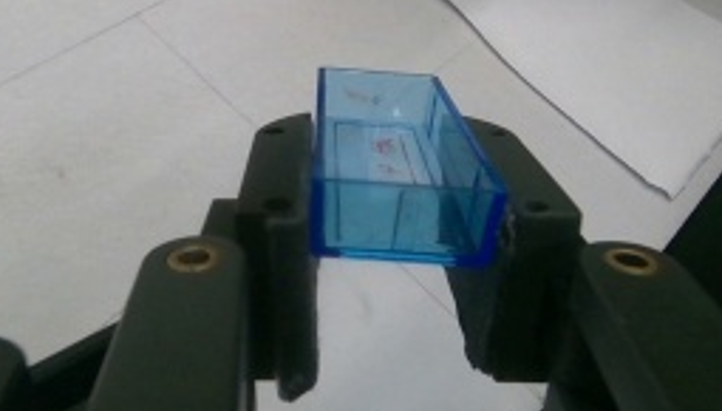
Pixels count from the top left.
### distance from camera to the spot at pixel column 661, row 89?
around 10.5 in

### In terms of distance to the camera, which is greater: the spot at pixel column 513, row 154 or the spot at pixel column 562, row 89?
the spot at pixel column 562, row 89

### Say how far the spot at pixel column 562, row 89 is from the spot at pixel column 675, row 154.
around 2.0 in

### How much distance lies between the spot at pixel column 513, row 154 and the spot at pixel column 590, row 409, point to point?
around 1.7 in

